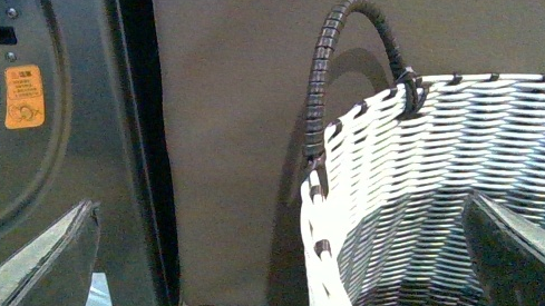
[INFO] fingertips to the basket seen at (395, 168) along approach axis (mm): 227
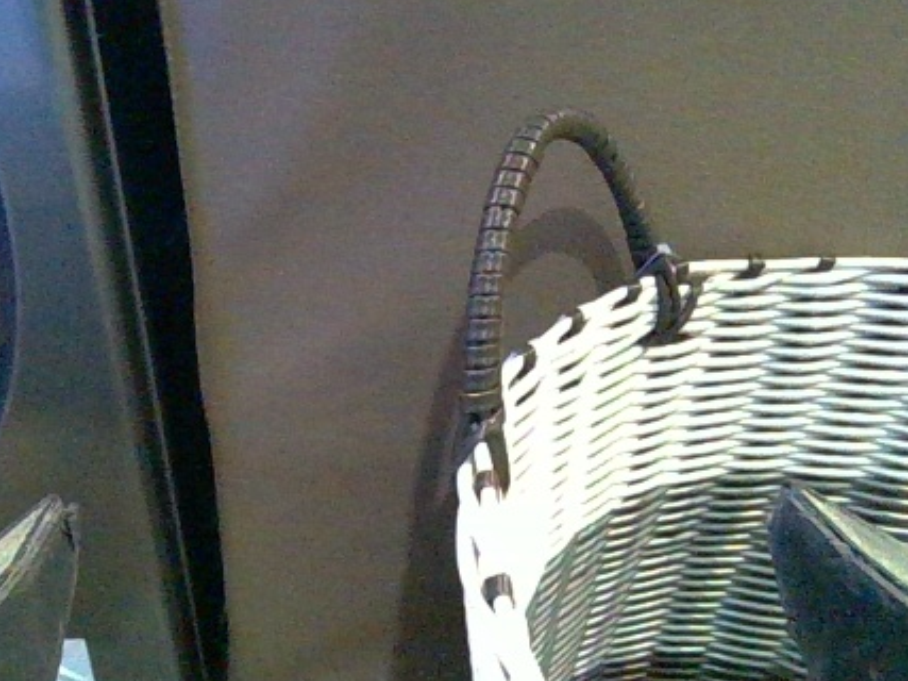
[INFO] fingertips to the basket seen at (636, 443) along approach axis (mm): 227
